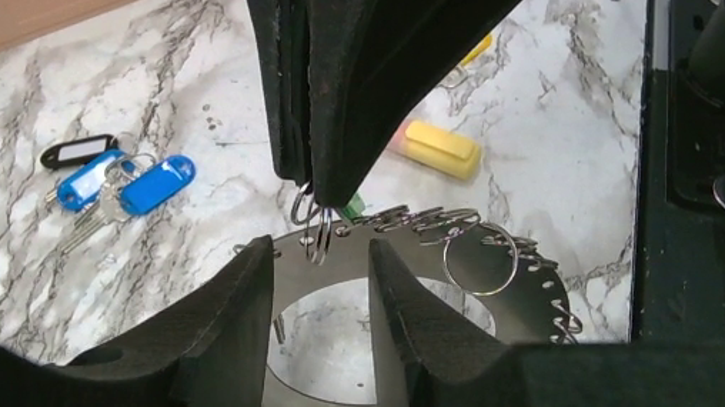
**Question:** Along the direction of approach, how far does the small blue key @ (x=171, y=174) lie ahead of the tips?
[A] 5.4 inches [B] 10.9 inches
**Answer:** [A]

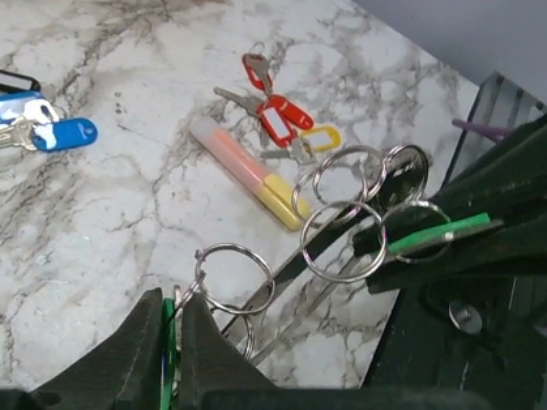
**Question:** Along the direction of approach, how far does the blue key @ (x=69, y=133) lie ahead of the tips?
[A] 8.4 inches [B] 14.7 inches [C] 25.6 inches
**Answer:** [A]

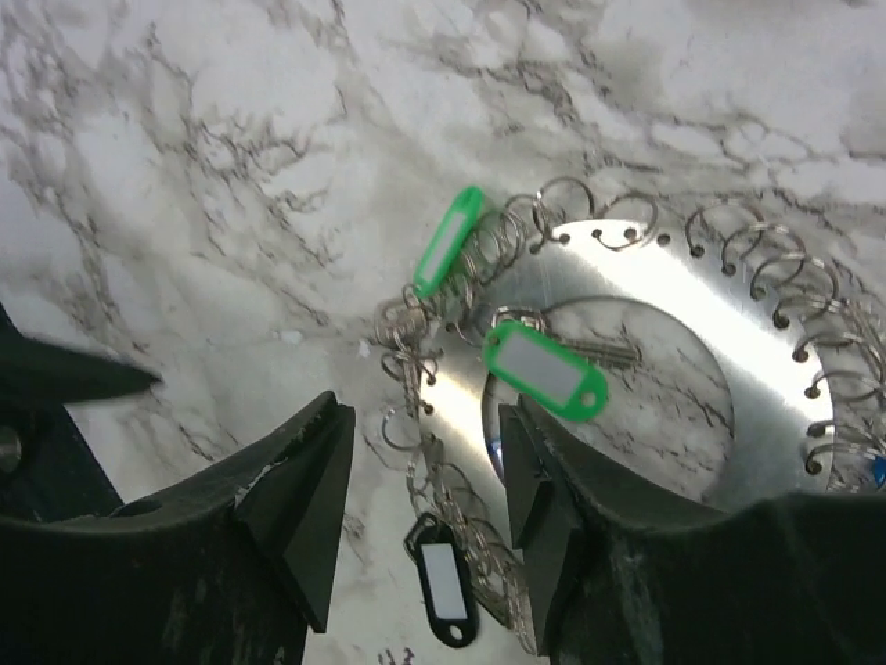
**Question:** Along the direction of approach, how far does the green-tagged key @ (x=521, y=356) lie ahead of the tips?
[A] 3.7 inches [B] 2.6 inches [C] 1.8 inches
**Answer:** [C]

